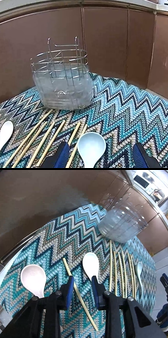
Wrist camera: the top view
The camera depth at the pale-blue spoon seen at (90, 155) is 20 centimeters.
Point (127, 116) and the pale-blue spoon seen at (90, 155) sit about 14 centimeters from each other.
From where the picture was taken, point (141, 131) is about 24 centimeters away.
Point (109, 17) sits 57 centimeters from the camera.
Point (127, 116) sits 29 centimeters from the camera.
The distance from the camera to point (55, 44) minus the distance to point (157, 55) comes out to -39 centimeters.
